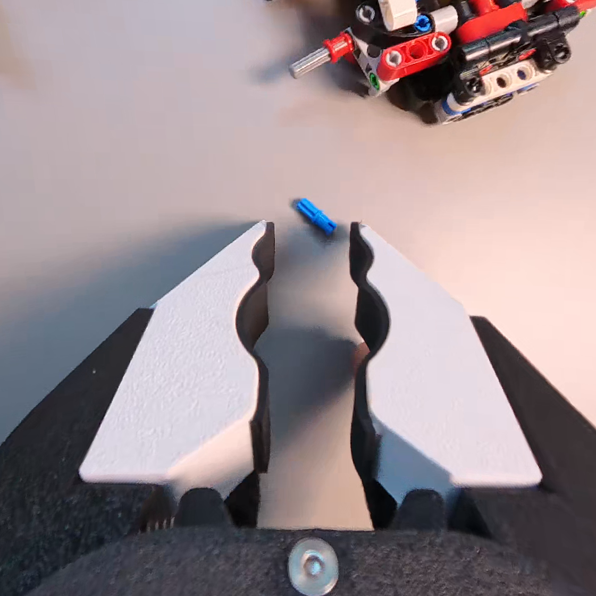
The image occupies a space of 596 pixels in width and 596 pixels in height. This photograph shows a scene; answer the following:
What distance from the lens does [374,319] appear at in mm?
102

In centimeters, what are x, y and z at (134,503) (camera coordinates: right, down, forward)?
(-2.3, 2.8, 6.3)

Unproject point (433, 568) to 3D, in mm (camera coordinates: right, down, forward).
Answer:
(16, 31, 51)

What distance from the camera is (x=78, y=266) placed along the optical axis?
15.2cm

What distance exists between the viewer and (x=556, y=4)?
13.2 cm

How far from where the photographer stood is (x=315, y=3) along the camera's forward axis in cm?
15.2

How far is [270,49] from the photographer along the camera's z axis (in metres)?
0.152

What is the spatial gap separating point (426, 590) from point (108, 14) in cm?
18.5

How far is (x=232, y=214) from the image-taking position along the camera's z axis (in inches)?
6.07

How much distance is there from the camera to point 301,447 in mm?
159

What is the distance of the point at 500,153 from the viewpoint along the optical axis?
0.159 m

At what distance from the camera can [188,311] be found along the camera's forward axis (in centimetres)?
9.6

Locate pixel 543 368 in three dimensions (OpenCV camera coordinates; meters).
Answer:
(0.095, 0.026, 0.163)
